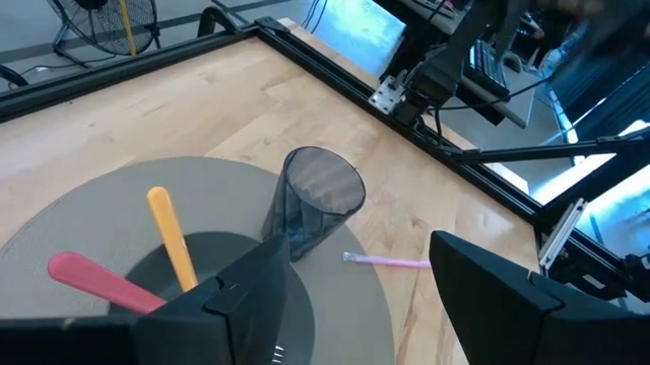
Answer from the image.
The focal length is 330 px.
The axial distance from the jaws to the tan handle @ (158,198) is 154mm.
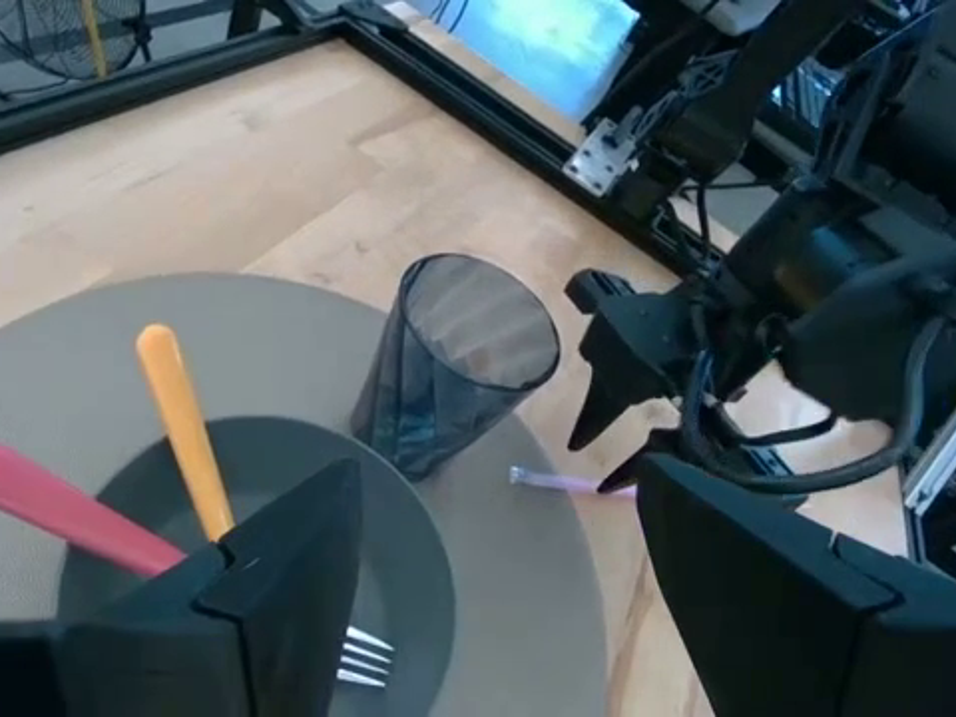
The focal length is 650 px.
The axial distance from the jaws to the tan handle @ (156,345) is 162mm.
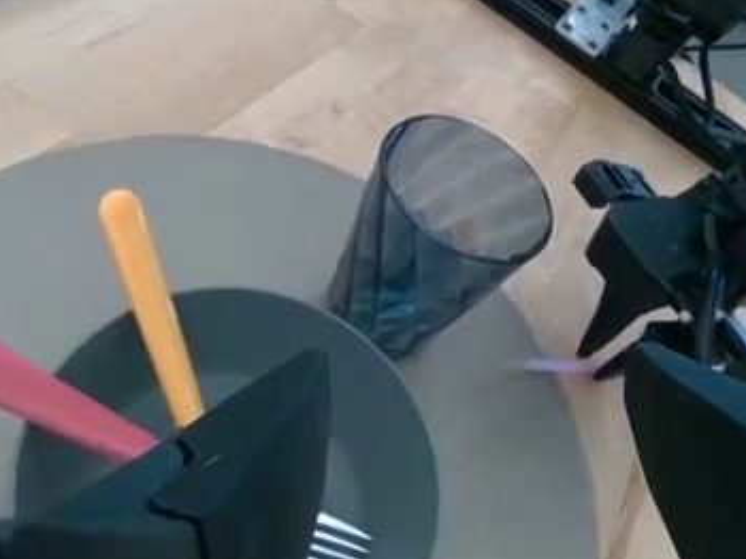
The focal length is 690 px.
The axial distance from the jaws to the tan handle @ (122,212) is 163mm.
